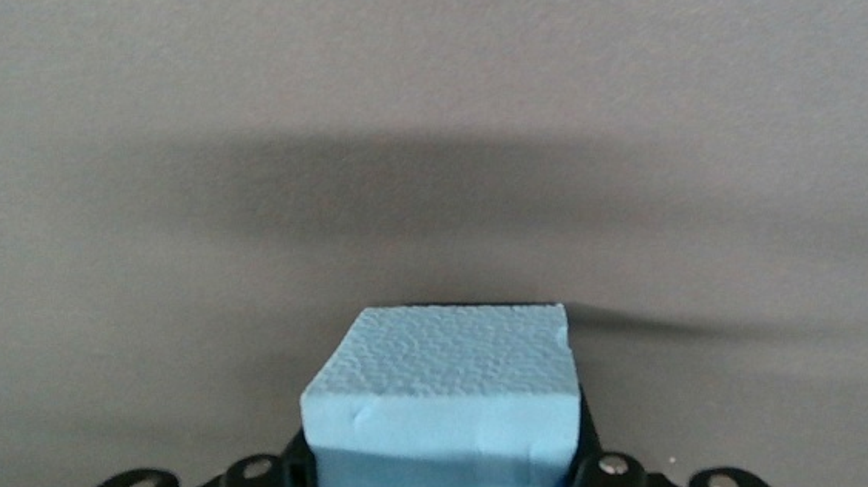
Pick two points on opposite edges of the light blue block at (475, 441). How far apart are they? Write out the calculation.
True span ≈ 5.3 cm
Edges: (307, 441), (575, 441)
Span in pixels = 575 − 307 = 268 px
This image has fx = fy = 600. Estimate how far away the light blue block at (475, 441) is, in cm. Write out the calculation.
Distance = focal length × true span / span in pixels = 600 × 5.3 / 268 = 11.9 cm
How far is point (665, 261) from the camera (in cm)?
16.6
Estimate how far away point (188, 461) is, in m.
0.21
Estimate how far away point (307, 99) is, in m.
0.17
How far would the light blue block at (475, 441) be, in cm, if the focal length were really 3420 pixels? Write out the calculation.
Distance = focal length × true span / span in pixels = 3420 × 5.3 / 268 = 67.6 cm
